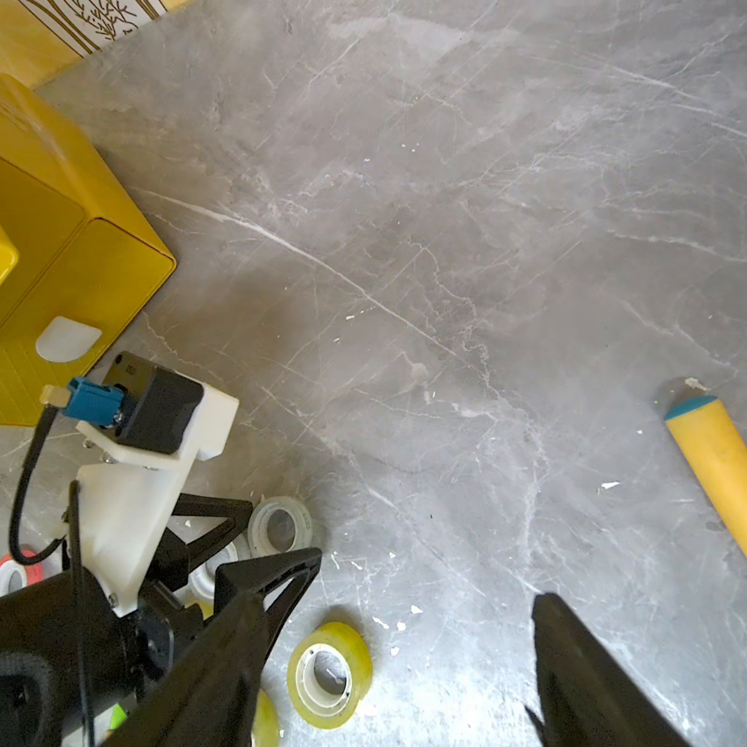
**I need to point straight at the yellow roll seen at column 329, row 676. How much left/right, how much up/down?
Options: 38 mm right; 182 mm down | 38 mm right; 182 mm up | 38 mm left; 182 mm down | 38 mm left; 182 mm up**
38 mm left; 182 mm down

**depth from camera for the yellow roll seen at column 329, row 676
Options: 146 mm | 258 mm**
258 mm

